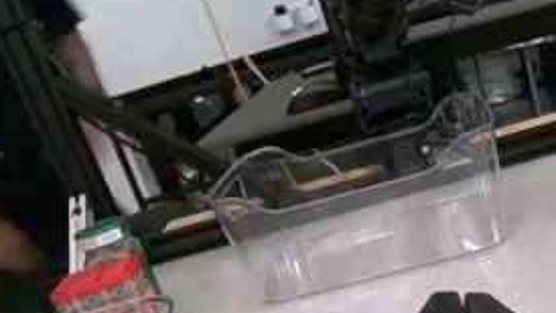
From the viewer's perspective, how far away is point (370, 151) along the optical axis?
2.055ft

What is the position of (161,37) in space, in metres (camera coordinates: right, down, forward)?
(-0.535, -0.562, 3.384)

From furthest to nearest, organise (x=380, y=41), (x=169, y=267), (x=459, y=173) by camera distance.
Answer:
(x=169, y=267), (x=380, y=41), (x=459, y=173)

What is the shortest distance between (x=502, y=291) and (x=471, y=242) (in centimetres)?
7.8

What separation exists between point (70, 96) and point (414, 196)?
1.434 feet

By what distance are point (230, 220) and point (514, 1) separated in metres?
0.682

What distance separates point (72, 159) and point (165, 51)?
2663mm

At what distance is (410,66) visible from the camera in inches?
27.75

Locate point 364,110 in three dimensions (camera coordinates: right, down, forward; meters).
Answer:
(0.095, -0.049, 0.720)

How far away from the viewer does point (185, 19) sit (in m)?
3.339

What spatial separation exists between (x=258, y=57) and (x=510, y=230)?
110.90 inches

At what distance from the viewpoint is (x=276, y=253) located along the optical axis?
1.912ft

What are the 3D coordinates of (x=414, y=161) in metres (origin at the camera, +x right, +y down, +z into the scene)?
(0.131, 0.004, 0.618)

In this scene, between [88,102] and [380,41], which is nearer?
[380,41]

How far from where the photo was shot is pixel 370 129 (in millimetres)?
726

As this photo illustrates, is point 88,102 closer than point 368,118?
No

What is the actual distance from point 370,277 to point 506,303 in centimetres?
14.6

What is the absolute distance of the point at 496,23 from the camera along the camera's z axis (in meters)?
0.947

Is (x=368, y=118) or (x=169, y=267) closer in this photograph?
(x=368, y=118)

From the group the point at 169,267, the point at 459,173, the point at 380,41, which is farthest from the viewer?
the point at 169,267

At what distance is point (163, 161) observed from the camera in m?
0.877

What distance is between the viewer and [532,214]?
1.904 feet

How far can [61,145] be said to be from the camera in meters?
0.796
